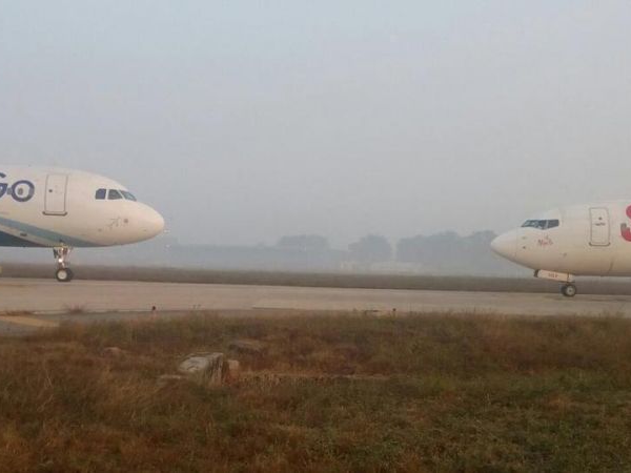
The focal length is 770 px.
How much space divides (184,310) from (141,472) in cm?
1267

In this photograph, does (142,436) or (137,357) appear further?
(137,357)

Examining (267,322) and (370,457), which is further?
(267,322)

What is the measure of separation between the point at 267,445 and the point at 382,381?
3.67 metres

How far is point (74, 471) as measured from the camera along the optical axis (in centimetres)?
585

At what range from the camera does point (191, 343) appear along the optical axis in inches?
513

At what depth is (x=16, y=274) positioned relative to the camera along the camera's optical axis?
1305 inches

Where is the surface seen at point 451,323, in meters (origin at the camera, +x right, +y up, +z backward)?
(2.70, -1.72, -15.26)

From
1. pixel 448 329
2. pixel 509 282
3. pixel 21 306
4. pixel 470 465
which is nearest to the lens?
pixel 470 465

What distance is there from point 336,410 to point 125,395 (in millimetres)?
2130

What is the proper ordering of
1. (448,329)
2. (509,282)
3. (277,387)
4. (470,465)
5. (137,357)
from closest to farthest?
(470,465), (277,387), (137,357), (448,329), (509,282)

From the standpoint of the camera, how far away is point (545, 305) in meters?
21.7

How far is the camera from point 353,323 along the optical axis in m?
15.2

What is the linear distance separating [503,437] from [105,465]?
3.51m

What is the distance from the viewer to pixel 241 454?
6391mm

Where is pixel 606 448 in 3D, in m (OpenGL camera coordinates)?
(2.50, -1.83, -6.64)

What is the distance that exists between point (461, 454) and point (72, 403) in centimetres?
384

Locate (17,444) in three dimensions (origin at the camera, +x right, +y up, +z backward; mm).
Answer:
(-2407, -1677, -6170)

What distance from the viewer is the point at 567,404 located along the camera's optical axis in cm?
835

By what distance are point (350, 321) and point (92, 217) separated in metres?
16.2

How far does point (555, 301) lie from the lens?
23.7m

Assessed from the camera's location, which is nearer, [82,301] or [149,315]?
[149,315]

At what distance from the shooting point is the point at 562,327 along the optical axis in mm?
14959
